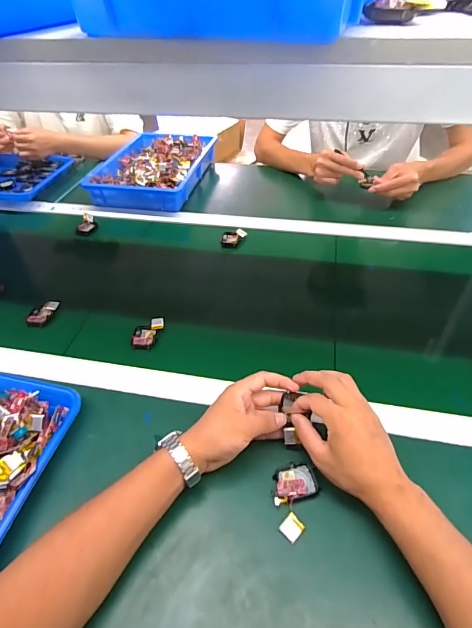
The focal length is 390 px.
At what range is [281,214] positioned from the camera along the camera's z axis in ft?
3.047

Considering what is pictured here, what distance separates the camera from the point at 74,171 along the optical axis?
100.2 centimetres

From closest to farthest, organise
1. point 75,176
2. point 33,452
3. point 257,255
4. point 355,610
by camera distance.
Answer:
point 355,610 < point 33,452 < point 257,255 < point 75,176

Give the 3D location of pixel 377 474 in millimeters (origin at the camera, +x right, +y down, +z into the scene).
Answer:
(136, 152, 389)

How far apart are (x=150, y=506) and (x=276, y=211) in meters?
0.716

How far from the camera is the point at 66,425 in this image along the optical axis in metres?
0.486

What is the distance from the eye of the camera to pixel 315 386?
44.8 centimetres

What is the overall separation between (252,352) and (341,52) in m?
0.456

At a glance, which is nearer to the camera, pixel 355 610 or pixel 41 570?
pixel 41 570

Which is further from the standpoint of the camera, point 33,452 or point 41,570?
point 33,452

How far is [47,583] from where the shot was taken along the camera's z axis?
1.100 feet

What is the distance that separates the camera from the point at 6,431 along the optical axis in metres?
0.467

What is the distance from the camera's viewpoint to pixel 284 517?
427 millimetres

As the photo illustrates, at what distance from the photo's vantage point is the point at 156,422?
1.688 ft

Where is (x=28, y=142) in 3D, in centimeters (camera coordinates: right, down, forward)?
(-53.1, -44.3, 95.1)

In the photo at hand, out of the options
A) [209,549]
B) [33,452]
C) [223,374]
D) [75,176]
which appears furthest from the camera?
[75,176]

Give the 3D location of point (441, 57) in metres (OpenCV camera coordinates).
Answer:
(0.140, -0.175, 0.250)

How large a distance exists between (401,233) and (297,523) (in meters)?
0.625

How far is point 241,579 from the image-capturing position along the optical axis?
15.61 inches

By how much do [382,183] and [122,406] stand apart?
0.675m

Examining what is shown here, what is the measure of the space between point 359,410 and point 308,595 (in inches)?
6.93

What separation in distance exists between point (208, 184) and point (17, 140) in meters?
0.523
